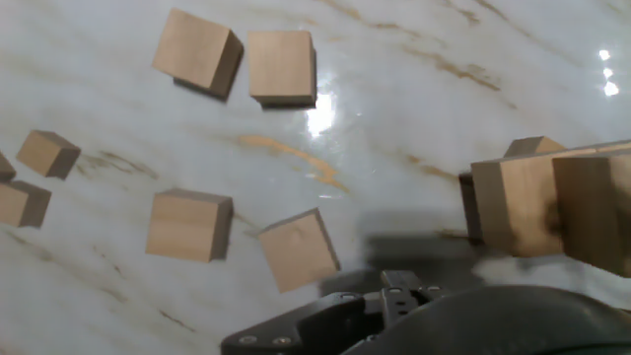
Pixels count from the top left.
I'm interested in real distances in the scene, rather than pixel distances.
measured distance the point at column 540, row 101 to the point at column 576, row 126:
0.037 meters.
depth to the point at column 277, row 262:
0.347 meters.
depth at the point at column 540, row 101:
0.386 meters.
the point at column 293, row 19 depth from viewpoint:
0.392 meters.
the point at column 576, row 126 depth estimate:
0.385 meters.
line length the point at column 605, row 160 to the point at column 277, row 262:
0.228 meters.
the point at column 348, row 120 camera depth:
0.392 meters.
